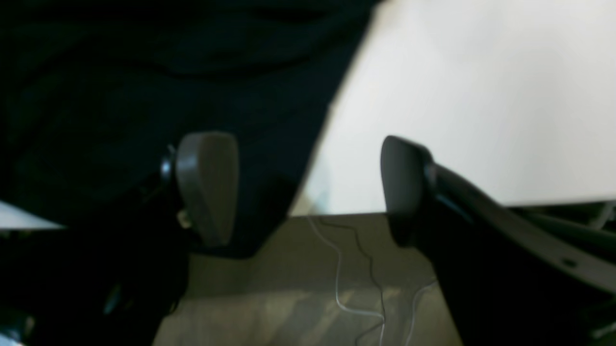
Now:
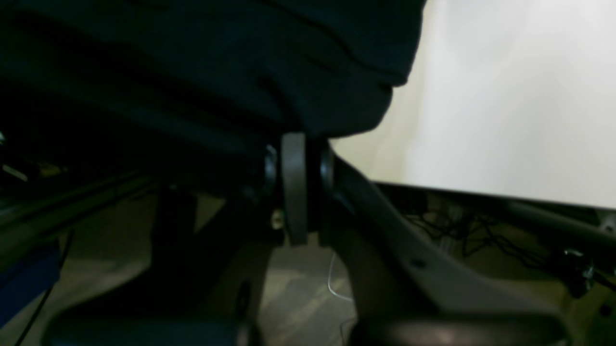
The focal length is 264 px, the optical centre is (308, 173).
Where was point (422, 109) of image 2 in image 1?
[406, 116]
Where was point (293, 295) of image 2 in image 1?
[302, 316]
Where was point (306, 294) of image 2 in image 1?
[315, 313]
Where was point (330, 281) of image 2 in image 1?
[338, 296]
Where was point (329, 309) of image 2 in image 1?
[341, 324]
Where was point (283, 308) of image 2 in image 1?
[294, 331]
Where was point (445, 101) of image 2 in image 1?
[430, 103]
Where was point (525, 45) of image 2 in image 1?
[506, 30]
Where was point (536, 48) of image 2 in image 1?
[518, 31]
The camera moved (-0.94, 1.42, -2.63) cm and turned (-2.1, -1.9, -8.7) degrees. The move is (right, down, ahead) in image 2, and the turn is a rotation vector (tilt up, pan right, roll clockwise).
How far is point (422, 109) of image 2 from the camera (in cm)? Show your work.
Match in image 1: (406, 116)
Lens distortion: small
With the camera's turn undone = (406, 116) rotated by (2.1, 1.9, 8.7) degrees = (425, 122)
Parallax in y = 122 - 109 = 13 px
Pixels from centre = 122 - 173 = -51 px
Depth = (focal length * move down - pixels from centre * move ahead) / parallax = (264 * 1.42 - (-51) * (-2.63)) / 13 = (374.88 - 134.13) / 13 = 240.75 / 13 = 18.5 cm
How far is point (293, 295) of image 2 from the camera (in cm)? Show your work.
Match in image 1: (302, 316)
Lens distortion: small
With the camera's turn undone = (302, 316) rotated by (2.1, 1.9, 8.7) degrees = (290, 302)
Parallax in y = 302 - 295 = 7 px, too small to triangulate
Depth ≈ 101.9 cm
